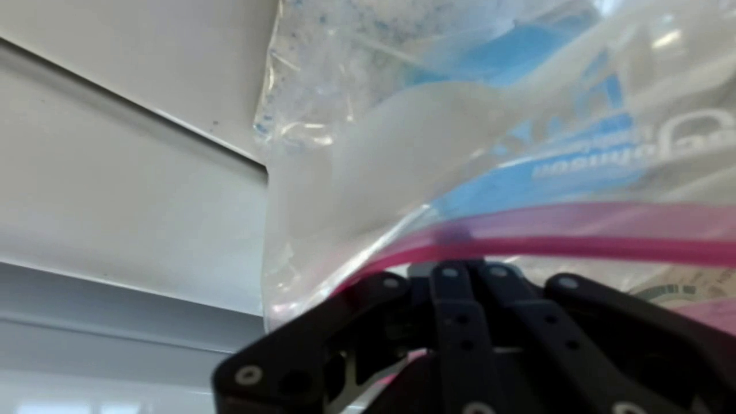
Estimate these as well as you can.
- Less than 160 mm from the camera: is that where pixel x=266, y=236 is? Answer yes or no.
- no
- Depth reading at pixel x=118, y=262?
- roughly 199 mm
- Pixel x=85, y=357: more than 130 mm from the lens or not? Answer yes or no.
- yes
